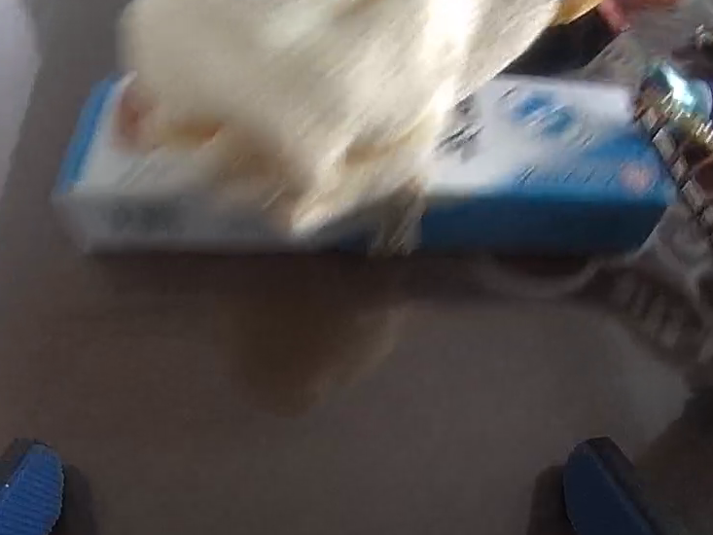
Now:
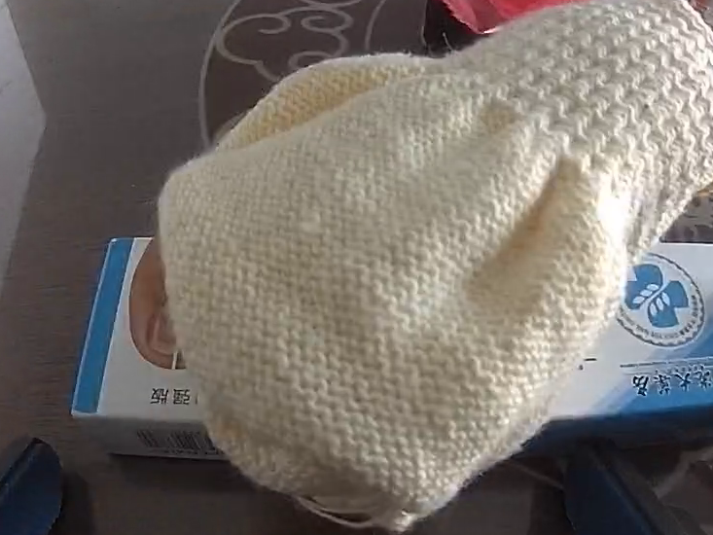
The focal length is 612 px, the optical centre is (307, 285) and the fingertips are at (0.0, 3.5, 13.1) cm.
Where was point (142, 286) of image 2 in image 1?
[123, 111]
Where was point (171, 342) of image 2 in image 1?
[145, 131]
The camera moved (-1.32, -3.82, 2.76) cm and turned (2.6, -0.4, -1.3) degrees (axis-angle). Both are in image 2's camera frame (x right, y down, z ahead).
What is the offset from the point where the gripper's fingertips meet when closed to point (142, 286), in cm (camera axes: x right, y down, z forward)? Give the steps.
In image 1: (123, 111)
Lens distortion: too large to triangulate
Depth ≈ 11.9 cm
Right of the camera = (x - centre x) * depth / focal length = (142 - 307) * 11.9 / 612 = -3.2 cm
Down from the camera = (y - centre y) * depth / focal length = (286 - 285) * 11.9 / 612 = 0.0 cm
Offset = (right, down, depth) - fingertips = (-3.2, 0.0, 11.9) - (0.0, 3.5, 13.1) = (-3.2, -3.5, -1.2) cm
Between the fingers? no
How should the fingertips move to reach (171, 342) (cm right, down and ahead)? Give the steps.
In image 1: (145, 131)
Lens distortion: small
Without the rotation = (145, 131) rotated by (-2.6, 0.4, 1.3) degrees = (154, 157)
Shift in y = 157 - 342 = -185 px
Pixels from centre = 157 - 285 = -128 px
Depth = (focal length * move down - pixels from centre * move ahead) / shift = (612 * (-3.82) - (-128) * 2.76) / (-185) = (-2337.84 - (-353.28)) / (-185) = -1984.56 / (-185) = 10.7 cm
Right of the camera = (x - centre x) * depth / focal length = (171 - 307) * 10.7 / 612 = -2.4 cm
Down from the camera = (y - centre y) * depth / focal length = (342 - 285) * 10.7 / 612 = 1.0 cm
Offset = (right, down, depth) - fingertips = (-2.4, 1.0, 10.7) - (0.0, 3.5, 13.1) = (-2.4, -2.5, -2.4) cm
Between the fingers? no
